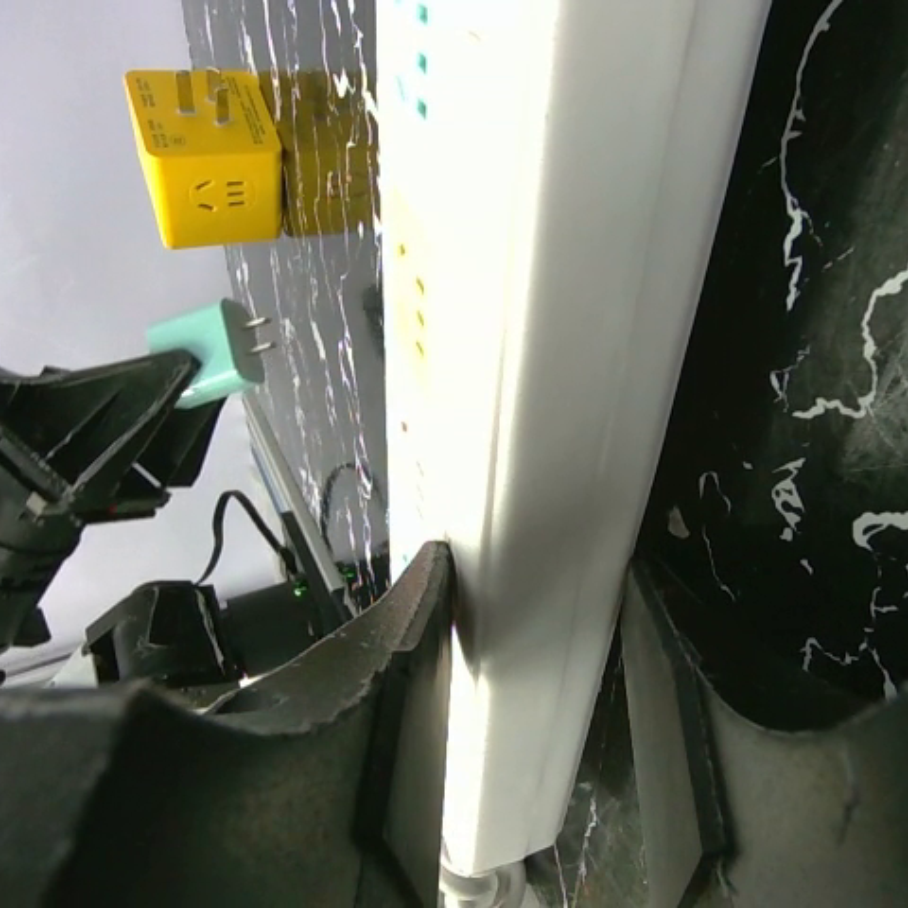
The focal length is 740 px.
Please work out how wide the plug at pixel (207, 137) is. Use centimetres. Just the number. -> 6.1
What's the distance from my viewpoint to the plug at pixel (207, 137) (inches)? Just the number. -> 13.5
